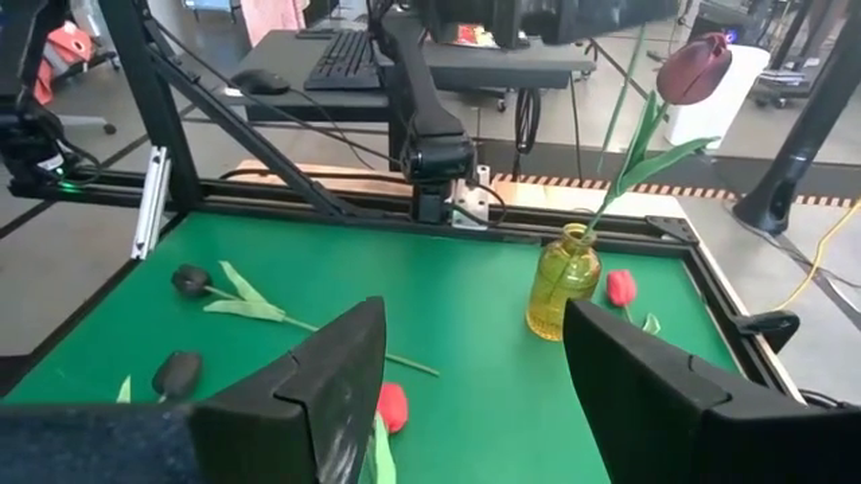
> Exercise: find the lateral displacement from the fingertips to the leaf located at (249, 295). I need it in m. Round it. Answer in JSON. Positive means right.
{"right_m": -0.23}
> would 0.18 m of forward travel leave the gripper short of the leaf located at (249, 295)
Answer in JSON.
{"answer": true}
